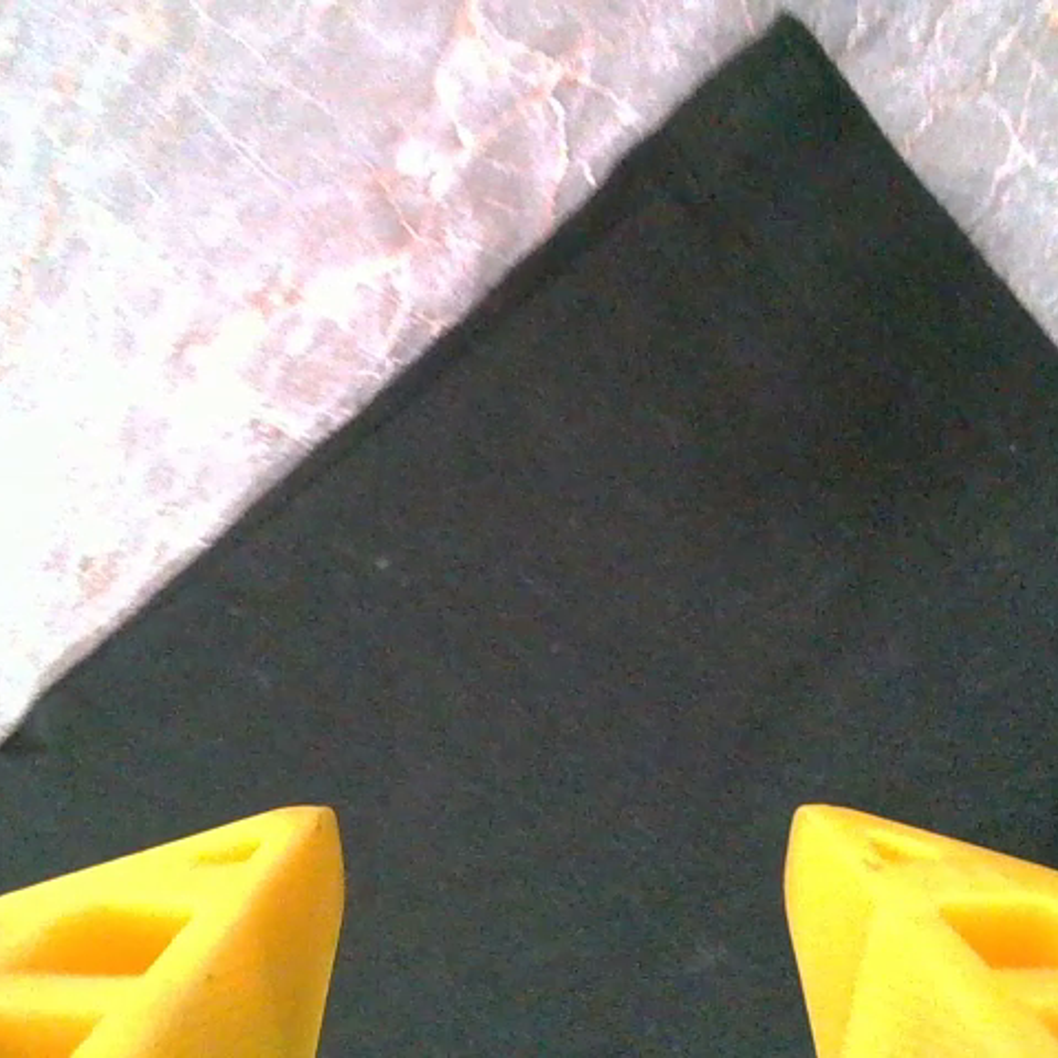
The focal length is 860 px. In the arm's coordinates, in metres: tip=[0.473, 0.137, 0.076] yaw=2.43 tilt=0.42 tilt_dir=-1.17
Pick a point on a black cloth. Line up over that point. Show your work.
Black cloth: at (750, 519)
Spot straight below the gripper: (681, 658)
Error right in the picture ~ 0.010 m
Error up in the picture ~ 0.024 m
Picture right, in the arm's axes = (cos(yaw), sin(yaw)) = (cos(2.43), sin(2.43)) = (-0.757, 0.653)
Picture up, in the arm's axes = (-sin(yaw), cos(yaw)) = (-0.653, -0.757)
Move = error right * picture right + error up * picture up = 0.010 * (-0.757, 0.653) + 0.024 * (-0.653, -0.757) = (-0.023, -0.012) m
Target = tip + move = (0.473, 0.137) + (-0.023, -0.012) = (0.450, 0.125) m
Distance to move = sqrt((-0.023)**2 + (-0.012)**2) = 0.026 m
Already lined up (within 0.02 m)? 0.026 >= 0.02, so no
